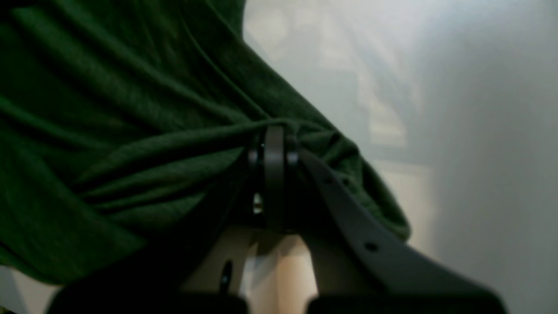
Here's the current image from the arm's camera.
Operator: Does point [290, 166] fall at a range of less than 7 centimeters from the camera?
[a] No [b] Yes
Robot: [a] No
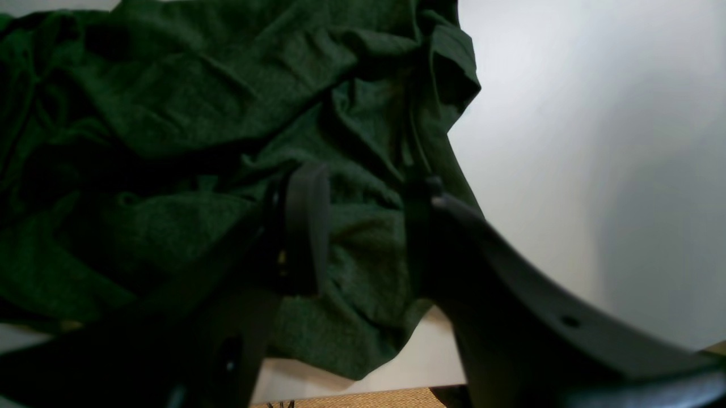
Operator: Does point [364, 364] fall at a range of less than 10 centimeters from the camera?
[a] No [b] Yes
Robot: [a] No
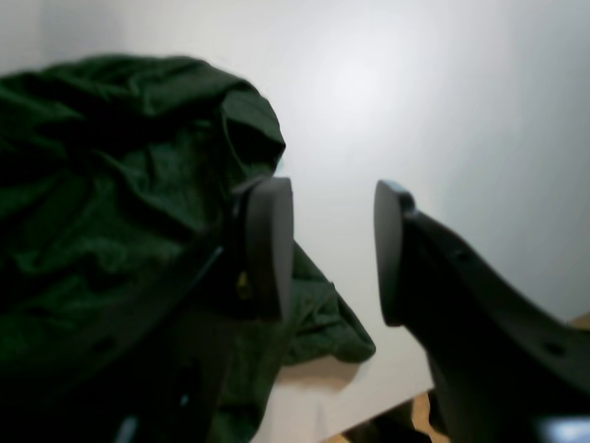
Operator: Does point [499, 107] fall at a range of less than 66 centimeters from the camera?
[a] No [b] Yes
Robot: [b] Yes
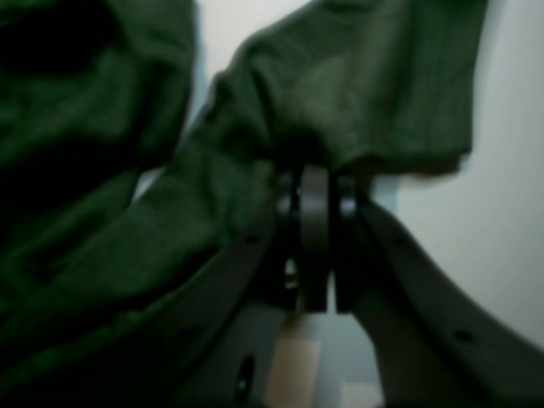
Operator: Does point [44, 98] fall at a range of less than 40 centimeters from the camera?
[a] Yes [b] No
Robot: [a] Yes
